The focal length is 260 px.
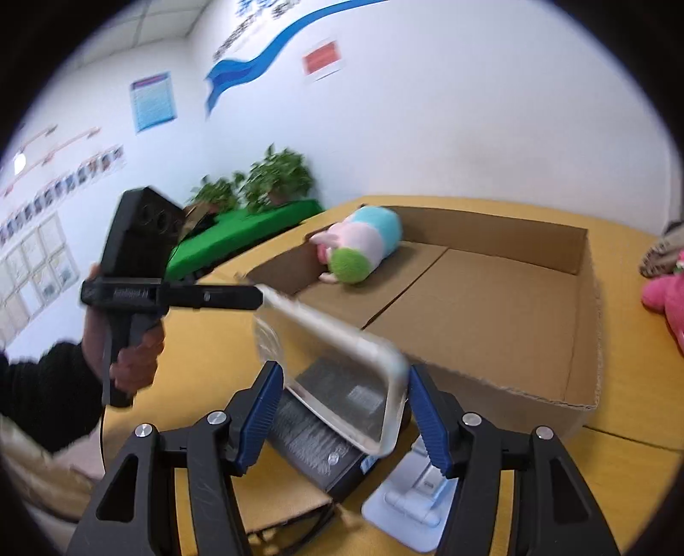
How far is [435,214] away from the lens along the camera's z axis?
0.46 metres

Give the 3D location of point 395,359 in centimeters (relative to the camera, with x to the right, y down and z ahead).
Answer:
(2.6, 3.1, 12.4)

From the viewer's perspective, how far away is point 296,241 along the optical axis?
0.73 metres

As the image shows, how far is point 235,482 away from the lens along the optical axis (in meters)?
0.18

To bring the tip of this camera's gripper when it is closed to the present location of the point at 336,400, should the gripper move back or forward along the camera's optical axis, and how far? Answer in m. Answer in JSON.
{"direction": "forward", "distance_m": 0.069}

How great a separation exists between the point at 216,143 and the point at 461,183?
2.02 m

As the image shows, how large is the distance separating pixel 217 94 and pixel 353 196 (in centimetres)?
153.4

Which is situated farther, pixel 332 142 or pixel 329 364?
pixel 332 142

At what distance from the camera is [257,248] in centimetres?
76.8

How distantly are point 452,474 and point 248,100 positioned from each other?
6.288ft

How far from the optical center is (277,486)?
0.18m

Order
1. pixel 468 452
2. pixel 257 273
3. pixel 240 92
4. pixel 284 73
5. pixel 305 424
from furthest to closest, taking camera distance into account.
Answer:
1. pixel 240 92
2. pixel 284 73
3. pixel 257 273
4. pixel 305 424
5. pixel 468 452

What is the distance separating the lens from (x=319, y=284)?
0.46 m

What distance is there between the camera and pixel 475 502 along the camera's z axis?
4.4cm

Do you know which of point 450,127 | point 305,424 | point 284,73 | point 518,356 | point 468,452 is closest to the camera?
point 468,452

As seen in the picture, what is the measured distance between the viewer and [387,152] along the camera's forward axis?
0.96 m

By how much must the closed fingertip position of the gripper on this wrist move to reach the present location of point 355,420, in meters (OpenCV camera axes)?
(0.008, 0.055, 0.050)

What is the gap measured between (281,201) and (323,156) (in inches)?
13.49

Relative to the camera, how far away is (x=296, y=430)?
182 millimetres

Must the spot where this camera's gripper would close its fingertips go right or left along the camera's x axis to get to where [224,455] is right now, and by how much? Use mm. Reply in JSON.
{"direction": "left", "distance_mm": 38}

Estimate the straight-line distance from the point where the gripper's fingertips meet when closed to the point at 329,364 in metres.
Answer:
0.11

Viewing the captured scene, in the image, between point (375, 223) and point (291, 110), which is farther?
point (291, 110)

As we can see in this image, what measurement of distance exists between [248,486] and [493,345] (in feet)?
0.93

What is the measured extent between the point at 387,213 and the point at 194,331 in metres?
0.42

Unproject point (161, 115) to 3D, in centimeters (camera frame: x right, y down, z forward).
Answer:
(-155.4, -154.3, 144.5)

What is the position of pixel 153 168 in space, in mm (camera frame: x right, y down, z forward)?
(-1597, -1073, 1592)

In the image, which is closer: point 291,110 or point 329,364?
point 329,364
